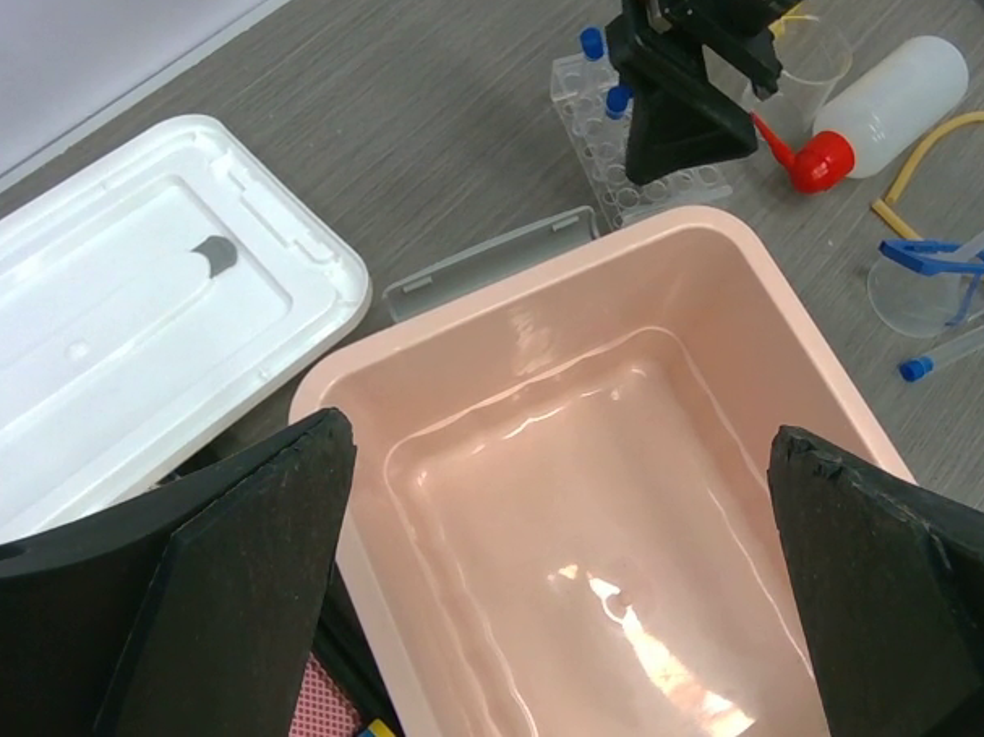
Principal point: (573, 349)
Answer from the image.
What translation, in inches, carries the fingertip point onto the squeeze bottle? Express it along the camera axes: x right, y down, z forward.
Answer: (8.4, -7.1, 12.3)
